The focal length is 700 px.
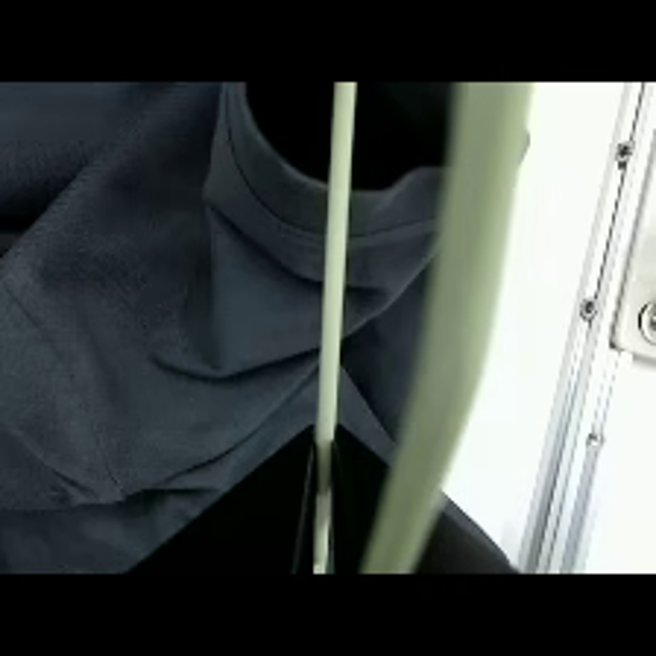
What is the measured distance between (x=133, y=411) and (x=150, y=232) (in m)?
0.055

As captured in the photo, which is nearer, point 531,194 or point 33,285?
point 33,285

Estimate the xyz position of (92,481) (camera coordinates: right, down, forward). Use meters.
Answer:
(-0.063, 0.042, 0.208)

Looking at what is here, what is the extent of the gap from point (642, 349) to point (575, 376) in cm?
2.9

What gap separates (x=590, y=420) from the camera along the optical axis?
29.7cm

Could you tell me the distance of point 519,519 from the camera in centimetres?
29.6

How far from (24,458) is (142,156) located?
94mm

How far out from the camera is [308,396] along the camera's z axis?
0.780 ft

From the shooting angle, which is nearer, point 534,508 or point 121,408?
point 121,408

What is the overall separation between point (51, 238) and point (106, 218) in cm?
1.6

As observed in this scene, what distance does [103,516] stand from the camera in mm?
235

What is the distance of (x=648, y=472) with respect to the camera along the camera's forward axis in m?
0.312

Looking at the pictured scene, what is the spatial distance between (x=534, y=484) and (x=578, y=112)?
0.157 m

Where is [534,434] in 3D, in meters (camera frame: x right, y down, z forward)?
(0.096, 0.040, 0.295)

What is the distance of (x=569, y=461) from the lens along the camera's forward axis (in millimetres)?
296

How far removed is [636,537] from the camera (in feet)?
1.027

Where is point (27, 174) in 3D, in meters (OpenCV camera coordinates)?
(-0.079, -0.047, 0.200)

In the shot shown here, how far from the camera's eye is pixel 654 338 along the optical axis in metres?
0.291

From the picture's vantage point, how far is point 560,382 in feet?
0.969

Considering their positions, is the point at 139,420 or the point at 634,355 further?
the point at 634,355

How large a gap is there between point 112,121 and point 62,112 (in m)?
0.015
